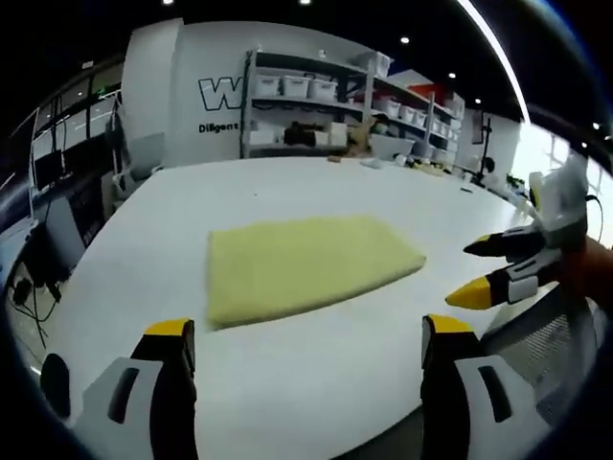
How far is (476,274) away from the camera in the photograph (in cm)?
31.1

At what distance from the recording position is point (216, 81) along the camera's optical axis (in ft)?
6.070

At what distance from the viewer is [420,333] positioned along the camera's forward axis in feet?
0.688

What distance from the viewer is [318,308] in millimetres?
249

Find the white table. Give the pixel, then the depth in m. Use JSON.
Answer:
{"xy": [287, 379], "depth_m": 0.159}

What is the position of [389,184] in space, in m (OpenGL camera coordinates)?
(0.339, 0.198, -0.816)

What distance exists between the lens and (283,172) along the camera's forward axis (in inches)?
32.41

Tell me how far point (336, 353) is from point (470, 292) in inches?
6.23

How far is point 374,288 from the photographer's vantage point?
286 mm

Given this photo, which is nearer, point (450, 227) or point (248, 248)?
point (248, 248)

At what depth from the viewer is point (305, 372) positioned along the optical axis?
0.168 m

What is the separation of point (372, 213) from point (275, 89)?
200.9cm

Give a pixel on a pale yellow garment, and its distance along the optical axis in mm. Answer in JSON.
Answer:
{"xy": [306, 265], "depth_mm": 313}

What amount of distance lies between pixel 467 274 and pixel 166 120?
2.704 meters

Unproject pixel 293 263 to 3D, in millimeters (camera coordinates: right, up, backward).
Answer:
(-27, -51, -317)

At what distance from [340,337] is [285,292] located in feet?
0.309

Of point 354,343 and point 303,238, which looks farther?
point 303,238

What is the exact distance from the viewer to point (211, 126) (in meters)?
2.118

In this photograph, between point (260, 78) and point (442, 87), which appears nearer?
point (260, 78)
